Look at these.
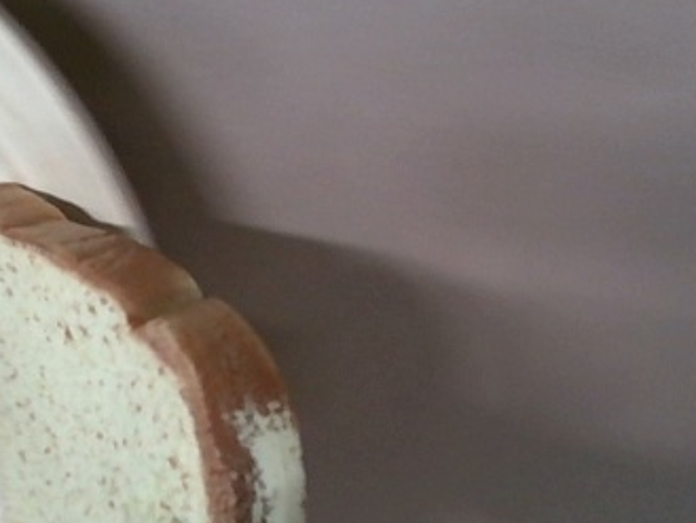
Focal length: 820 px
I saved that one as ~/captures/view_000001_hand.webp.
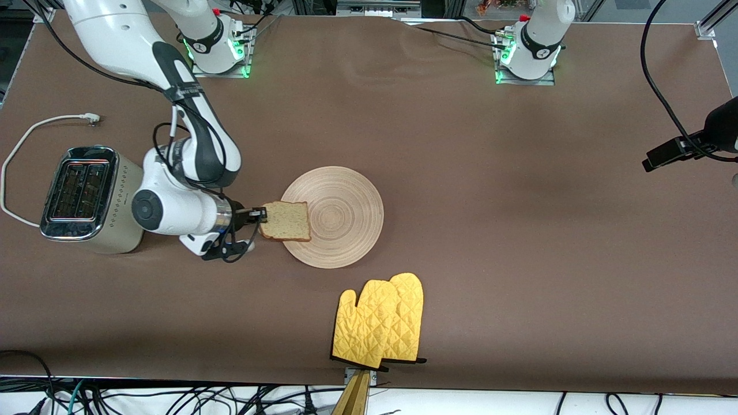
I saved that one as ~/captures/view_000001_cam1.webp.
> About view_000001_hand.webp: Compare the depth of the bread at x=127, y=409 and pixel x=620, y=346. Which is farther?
pixel x=620, y=346
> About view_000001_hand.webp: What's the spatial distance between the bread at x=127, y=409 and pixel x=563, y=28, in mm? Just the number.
141
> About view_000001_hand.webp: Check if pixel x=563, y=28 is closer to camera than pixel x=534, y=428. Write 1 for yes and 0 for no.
1
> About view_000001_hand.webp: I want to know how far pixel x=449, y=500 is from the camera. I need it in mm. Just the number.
255
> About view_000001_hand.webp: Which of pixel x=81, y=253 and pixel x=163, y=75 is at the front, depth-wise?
pixel x=81, y=253
